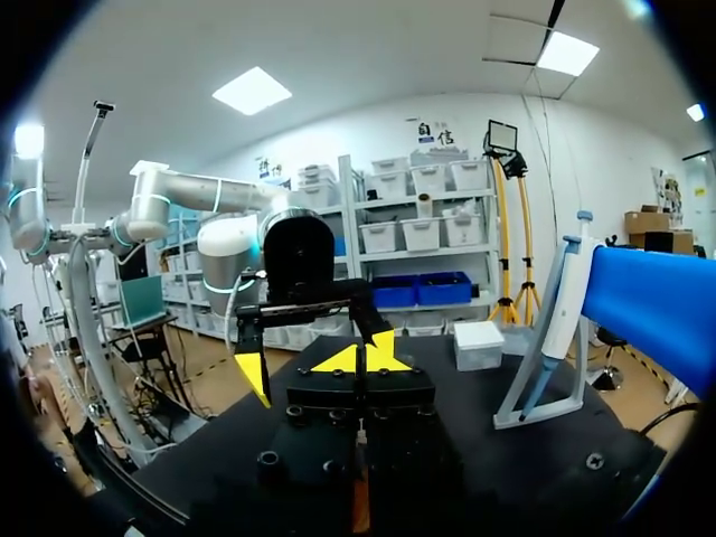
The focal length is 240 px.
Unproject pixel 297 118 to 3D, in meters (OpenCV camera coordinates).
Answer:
(-0.788, -1.714, 2.372)

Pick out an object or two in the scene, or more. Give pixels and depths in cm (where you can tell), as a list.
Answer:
- pipette stand [568,407]
- small white box [481,341]: 43.0 cm

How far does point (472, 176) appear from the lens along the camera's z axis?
1.580 m

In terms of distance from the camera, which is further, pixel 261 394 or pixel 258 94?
pixel 258 94

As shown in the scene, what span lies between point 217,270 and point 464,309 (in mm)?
2121

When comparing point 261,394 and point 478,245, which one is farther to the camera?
point 478,245

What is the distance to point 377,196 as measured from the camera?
6.685 feet

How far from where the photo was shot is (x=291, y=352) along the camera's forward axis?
2.247 m

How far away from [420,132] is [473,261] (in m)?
1.421

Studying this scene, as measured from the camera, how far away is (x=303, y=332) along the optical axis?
2.060 meters

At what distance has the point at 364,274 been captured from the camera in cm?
207.8

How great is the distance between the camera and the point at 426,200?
1.539m

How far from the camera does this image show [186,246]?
286.6cm

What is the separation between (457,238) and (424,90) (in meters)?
1.686

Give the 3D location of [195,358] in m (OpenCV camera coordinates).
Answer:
(-1.900, 1.100, 2.010)

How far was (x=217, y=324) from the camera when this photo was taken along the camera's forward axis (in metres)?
2.569

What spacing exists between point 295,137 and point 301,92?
2.335 ft

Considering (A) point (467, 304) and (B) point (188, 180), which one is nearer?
(B) point (188, 180)
